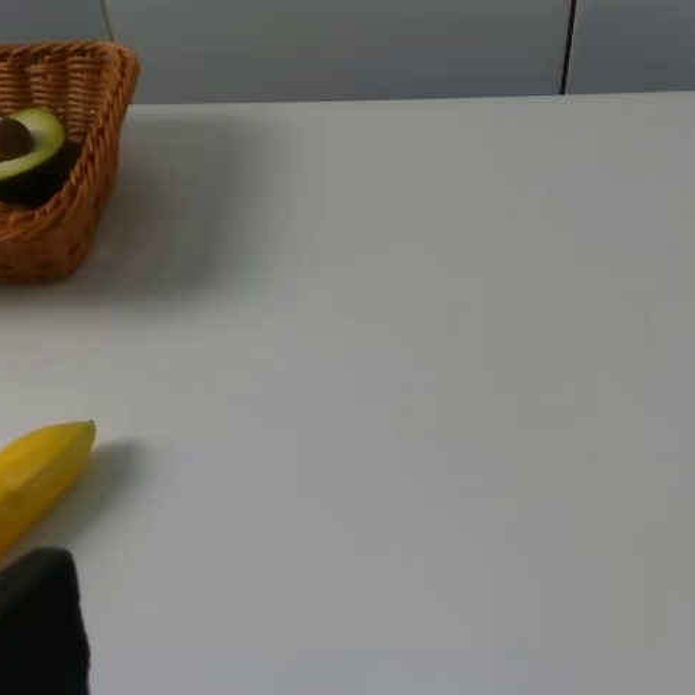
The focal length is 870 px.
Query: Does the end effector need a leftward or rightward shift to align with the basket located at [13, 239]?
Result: left
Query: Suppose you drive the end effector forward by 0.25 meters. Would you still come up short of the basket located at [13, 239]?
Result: yep
